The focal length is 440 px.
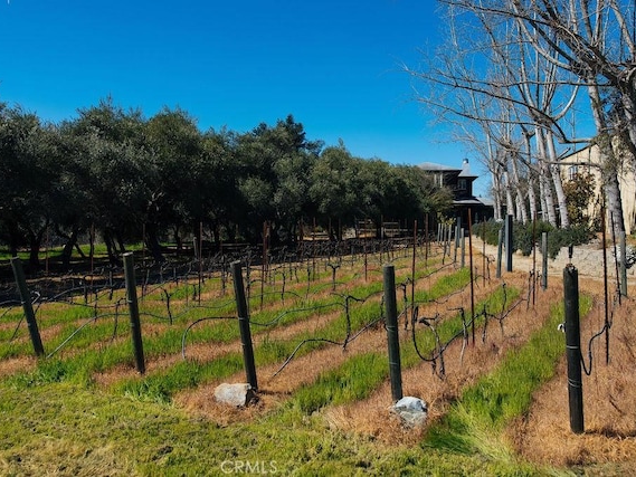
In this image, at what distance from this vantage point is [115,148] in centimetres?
1702

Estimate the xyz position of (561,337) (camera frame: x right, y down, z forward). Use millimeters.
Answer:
(2765, 1128, 4998)

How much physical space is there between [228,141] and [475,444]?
949 inches

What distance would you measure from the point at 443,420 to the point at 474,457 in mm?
457

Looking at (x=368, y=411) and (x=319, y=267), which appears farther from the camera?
(x=319, y=267)

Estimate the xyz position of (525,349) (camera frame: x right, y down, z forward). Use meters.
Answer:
(2.17, 1.15, 4.61)

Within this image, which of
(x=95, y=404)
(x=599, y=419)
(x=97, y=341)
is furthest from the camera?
(x=97, y=341)

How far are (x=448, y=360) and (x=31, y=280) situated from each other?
593 inches

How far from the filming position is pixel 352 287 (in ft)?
32.2

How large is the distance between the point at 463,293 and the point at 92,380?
650 centimetres

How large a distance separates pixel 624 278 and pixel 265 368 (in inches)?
251

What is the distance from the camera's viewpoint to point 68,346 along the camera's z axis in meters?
5.47

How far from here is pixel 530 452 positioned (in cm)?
277

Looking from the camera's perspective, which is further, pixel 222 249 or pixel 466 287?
pixel 222 249

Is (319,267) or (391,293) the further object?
(319,267)

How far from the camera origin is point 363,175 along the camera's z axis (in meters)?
32.5

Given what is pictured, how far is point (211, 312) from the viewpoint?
7625 millimetres

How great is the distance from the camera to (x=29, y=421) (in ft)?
11.4

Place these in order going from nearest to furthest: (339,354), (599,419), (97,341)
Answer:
(599,419)
(339,354)
(97,341)

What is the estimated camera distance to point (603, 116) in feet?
46.9

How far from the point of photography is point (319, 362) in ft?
15.2

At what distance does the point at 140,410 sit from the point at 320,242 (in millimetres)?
23904

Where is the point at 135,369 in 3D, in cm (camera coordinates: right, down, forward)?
(-187, 135, 461)
